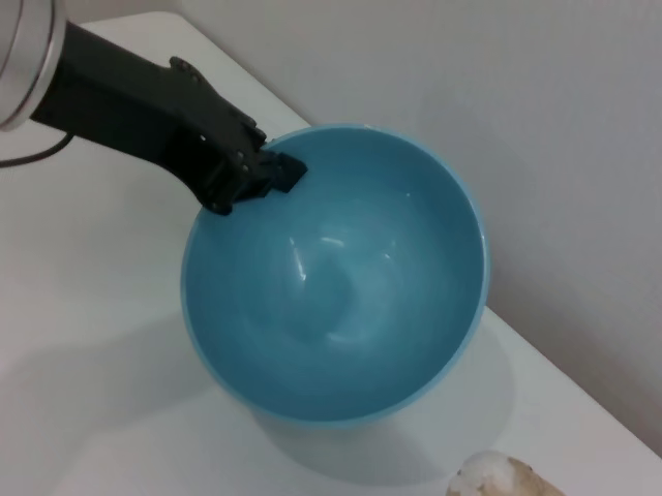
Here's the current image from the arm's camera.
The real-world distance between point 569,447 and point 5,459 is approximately 0.305 m.
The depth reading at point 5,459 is 0.321 m.
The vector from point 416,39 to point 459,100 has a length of 0.053 m.
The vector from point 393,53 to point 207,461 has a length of 0.302 m.
